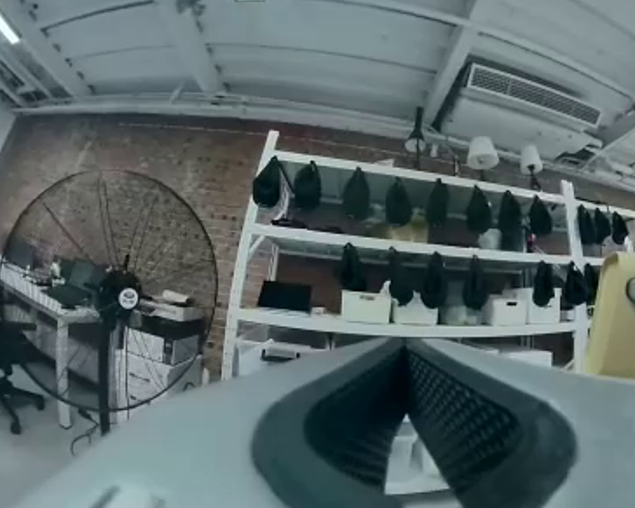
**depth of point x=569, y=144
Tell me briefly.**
Point x=569, y=144 is at a depth of 4.7 ft.

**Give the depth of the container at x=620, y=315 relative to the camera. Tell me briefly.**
The distance from the camera to the container at x=620, y=315 is 0.5 ft.

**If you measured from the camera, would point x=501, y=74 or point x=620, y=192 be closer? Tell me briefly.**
Of point x=501, y=74 and point x=620, y=192, nearest the camera position is point x=501, y=74.

